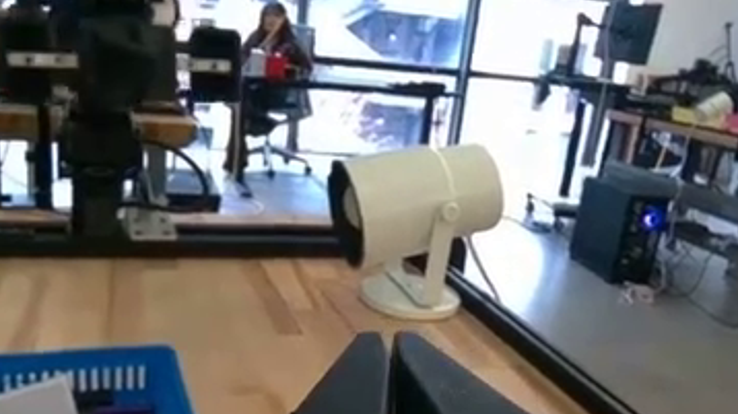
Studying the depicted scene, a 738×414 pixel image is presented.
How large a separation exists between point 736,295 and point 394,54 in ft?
7.902

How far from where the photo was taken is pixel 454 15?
174.63 inches

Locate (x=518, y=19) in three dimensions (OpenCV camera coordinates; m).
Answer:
(0.962, -1.210, 4.497)

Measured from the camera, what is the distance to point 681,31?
4.092 m

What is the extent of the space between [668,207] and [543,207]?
2.718 ft

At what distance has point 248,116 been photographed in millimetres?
3696

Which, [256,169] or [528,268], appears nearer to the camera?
[528,268]

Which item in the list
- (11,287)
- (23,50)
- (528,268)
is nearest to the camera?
(23,50)

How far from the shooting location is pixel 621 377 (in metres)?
2.422

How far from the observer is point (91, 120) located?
26.05 inches

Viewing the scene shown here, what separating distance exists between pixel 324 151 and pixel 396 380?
4.163 m

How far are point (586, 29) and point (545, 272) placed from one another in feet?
4.673

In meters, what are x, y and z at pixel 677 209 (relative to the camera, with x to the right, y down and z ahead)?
(1.509, 0.014, 3.371)

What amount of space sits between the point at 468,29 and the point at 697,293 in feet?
7.060

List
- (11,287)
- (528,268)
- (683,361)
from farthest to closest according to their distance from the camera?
(528,268) > (683,361) > (11,287)

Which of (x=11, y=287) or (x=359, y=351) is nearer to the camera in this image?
(x=359, y=351)

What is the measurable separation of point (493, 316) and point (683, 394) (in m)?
2.046

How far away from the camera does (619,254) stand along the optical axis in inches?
129.98

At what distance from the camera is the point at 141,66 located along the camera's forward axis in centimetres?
48.0

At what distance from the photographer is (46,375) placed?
0.383 m

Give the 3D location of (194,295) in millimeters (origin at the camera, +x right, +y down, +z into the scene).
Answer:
(-170, 86, 642)

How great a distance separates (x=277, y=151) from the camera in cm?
378.6

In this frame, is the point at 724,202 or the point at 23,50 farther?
the point at 724,202
